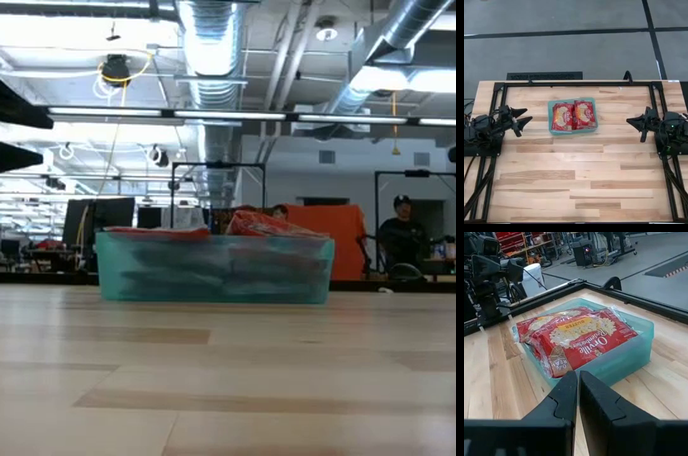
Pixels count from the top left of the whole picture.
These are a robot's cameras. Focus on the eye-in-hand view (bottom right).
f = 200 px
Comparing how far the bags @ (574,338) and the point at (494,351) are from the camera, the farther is the point at (494,351).
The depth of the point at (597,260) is 5.4 m.
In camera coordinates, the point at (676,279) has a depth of 3.5 m.
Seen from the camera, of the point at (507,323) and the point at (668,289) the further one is the point at (668,289).
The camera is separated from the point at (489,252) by 0.5 m.
